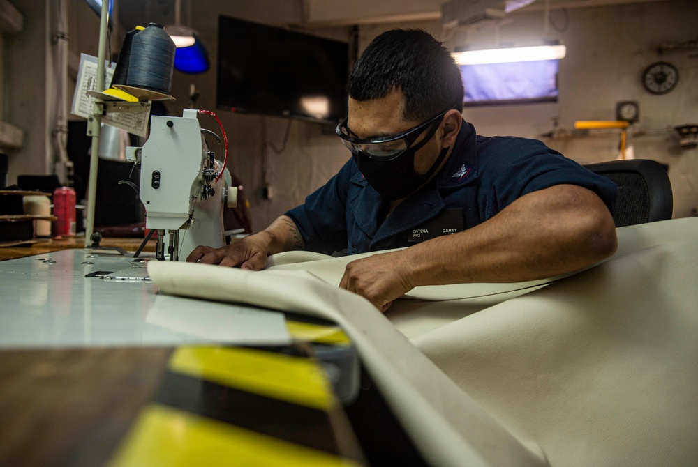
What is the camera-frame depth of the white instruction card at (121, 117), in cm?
174.5
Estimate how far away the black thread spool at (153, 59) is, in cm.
126.9
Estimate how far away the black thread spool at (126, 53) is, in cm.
137.6
